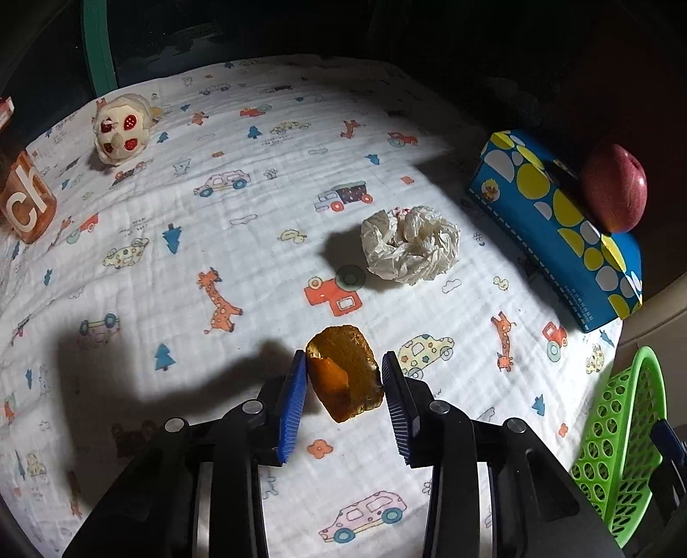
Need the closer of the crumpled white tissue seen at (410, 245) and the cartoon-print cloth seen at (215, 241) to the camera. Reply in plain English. Between the crumpled white tissue seen at (410, 245) and the cartoon-print cloth seen at (215, 241), the one closer to the camera is the crumpled white tissue.
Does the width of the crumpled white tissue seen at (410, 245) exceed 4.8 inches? No.
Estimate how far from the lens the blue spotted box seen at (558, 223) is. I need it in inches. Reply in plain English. The blue spotted box seen at (558, 223) appears at a camera distance of 7.0 inches.
